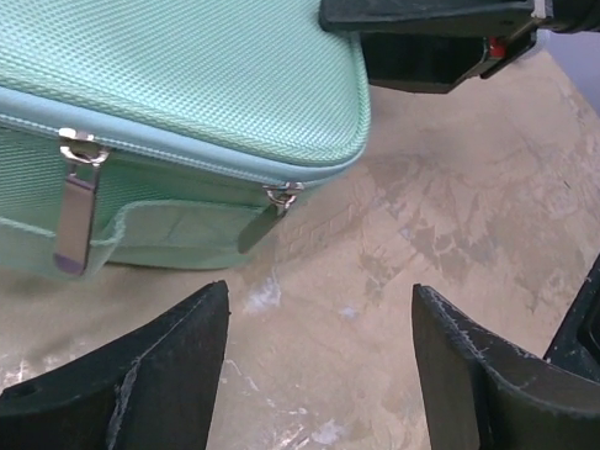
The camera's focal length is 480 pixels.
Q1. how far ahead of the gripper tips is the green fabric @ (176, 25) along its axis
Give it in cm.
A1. 6.0 cm from the fingertips.

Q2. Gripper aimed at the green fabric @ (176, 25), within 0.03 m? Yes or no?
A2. no

